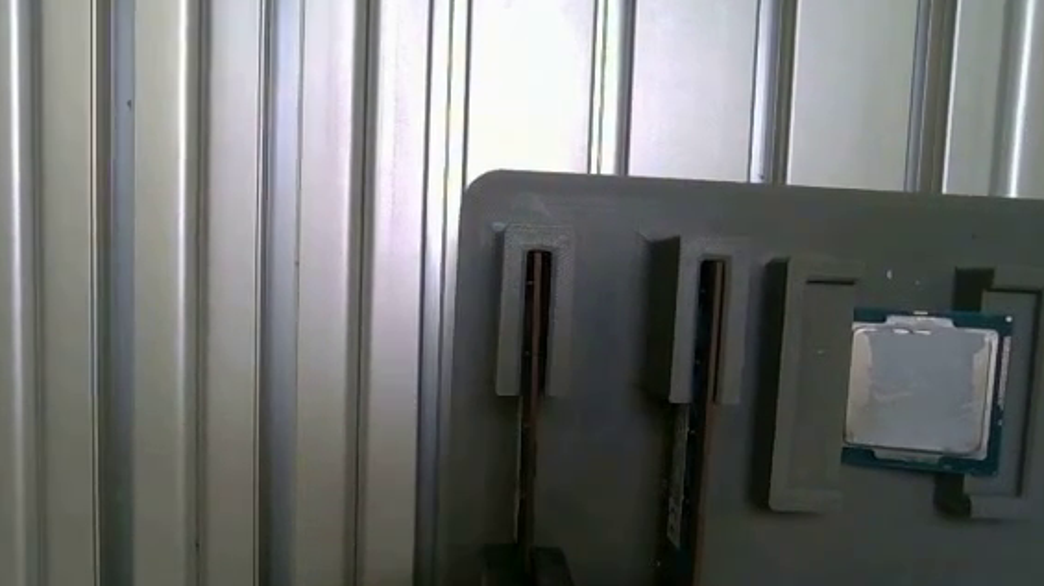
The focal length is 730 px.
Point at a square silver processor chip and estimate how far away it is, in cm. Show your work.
Position in the image: (922, 392)
Opposite edges: (920, 466), (932, 315)
Span in pixels = √((932 - 920)² + (466 - 315)²) = 151 px
Real span ≈ 3.5 cm
Depth = focal length × real span / span in pixels = 730 × 3.5 / 151 = 16.9 cm
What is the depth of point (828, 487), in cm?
16.6
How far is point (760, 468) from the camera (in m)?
0.172
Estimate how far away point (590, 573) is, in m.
0.173
